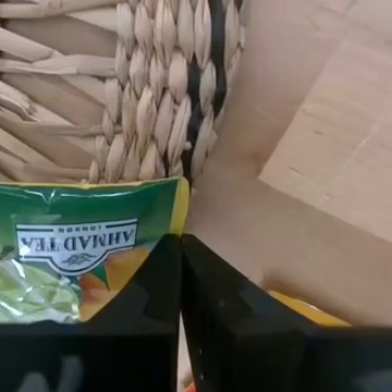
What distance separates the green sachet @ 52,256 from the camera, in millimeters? 97
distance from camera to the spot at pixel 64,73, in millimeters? 91
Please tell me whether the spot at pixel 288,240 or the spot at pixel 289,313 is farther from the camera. spot at pixel 288,240
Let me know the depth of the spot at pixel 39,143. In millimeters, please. 98
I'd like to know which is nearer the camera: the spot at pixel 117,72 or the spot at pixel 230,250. spot at pixel 117,72
